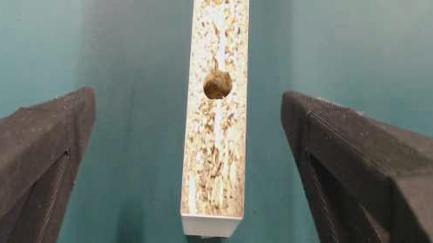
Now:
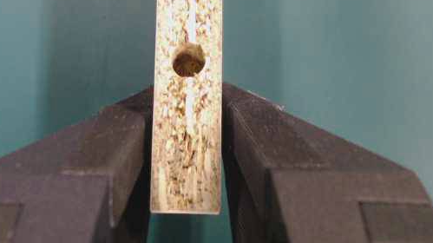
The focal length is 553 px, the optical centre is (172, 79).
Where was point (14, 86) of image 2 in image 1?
hidden
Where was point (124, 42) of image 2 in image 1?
[152, 90]
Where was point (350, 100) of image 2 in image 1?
hidden
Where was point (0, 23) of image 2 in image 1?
[39, 69]
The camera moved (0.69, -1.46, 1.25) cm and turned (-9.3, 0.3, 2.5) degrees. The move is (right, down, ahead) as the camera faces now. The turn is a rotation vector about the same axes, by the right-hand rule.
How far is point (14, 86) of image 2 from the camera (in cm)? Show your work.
Same point in image 1: hidden, so can't triangulate
Depth ≈ 17.2 cm
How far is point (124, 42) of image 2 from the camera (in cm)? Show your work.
Same point in image 1: (152, 90)
Lens distortion: small
Corrected for the turn = (152, 90) rotated by (9.3, -0.3, -2.5) degrees = (147, 1)
Parallax in y = 1 - 42 = -41 px
Pixels from centre = 1 - 79 = -78 px
Depth = (focal length · move down - pixels from centre · move ahead) / parallax = (553 · (-1.46) - (-78) · 1.25) / (-41) = (-807.38 - (-97.5)) / (-41) = -709.88 / (-41) = 17.3 cm
